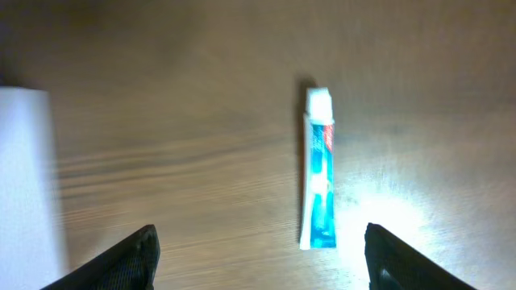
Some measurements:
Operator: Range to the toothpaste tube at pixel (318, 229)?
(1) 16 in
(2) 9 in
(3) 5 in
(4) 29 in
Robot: (2) 9 in
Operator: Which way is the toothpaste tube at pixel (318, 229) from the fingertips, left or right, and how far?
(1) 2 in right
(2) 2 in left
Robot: (1) 2 in right
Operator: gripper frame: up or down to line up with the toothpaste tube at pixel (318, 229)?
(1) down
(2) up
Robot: (1) down
